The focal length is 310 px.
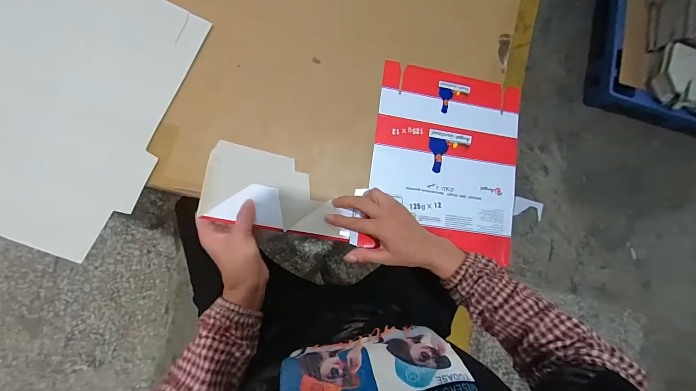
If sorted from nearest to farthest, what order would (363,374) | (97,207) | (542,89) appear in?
(363,374) → (97,207) → (542,89)

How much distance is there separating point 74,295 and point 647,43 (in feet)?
8.519

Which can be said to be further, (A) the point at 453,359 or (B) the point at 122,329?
(B) the point at 122,329

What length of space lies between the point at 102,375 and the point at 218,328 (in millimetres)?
1075

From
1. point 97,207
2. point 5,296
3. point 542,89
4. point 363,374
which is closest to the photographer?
point 363,374

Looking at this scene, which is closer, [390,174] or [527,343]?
[527,343]

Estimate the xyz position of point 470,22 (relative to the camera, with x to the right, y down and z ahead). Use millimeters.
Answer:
(209, -296, 524)

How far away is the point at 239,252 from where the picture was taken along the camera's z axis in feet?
1.162

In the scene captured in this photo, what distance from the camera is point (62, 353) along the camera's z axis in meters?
1.024

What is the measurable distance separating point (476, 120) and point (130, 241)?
116.6 centimetres

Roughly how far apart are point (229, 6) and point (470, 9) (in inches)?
15.47

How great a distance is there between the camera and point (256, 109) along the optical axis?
1.496ft

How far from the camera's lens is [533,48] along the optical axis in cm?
146.5

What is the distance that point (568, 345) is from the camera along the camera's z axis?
346 mm

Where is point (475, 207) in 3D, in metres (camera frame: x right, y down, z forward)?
(0.199, 0.019, 0.479)

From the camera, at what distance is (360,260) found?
16.27 inches

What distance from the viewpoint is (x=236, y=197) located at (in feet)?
1.315

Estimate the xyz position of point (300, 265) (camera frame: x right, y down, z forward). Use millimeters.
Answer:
(-179, 264, 1143)

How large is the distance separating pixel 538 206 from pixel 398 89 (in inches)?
47.09

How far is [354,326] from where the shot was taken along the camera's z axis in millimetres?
323

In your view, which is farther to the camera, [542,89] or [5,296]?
[542,89]

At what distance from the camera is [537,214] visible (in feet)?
4.449

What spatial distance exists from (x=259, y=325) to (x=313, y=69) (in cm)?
37.0
